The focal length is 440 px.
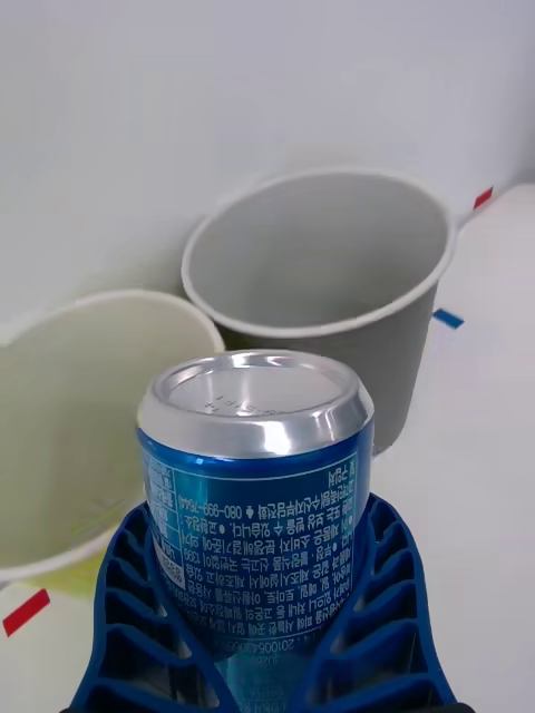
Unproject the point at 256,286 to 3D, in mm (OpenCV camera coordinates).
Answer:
(-9, -72, 437)

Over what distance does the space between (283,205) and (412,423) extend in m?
0.266

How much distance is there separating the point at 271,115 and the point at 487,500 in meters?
0.398

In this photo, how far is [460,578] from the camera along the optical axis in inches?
14.44

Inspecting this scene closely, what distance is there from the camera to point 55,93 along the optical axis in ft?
0.901

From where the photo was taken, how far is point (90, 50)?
10.83 inches

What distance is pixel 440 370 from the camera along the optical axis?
514mm

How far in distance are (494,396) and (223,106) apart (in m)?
0.395

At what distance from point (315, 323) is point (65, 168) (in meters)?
0.282

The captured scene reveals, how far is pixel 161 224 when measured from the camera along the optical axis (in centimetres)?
36.1

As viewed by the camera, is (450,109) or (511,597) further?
(450,109)

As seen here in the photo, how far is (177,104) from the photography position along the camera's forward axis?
1.058 ft

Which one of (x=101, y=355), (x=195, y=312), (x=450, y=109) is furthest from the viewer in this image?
(x=450, y=109)

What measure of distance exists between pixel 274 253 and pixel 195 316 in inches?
6.11

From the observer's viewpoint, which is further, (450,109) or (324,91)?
(450,109)

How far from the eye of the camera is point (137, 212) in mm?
344

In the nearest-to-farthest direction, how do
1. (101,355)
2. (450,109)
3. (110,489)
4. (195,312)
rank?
(195,312)
(101,355)
(110,489)
(450,109)

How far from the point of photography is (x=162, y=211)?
0.356 m

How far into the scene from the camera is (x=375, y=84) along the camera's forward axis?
0.419 meters

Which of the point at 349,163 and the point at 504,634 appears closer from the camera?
the point at 504,634

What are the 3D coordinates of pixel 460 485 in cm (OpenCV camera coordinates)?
(18.8, 12.2, 42.0)

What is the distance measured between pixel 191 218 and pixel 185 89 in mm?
96

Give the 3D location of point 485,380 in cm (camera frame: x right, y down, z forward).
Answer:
(24.8, 2.4, 49.3)
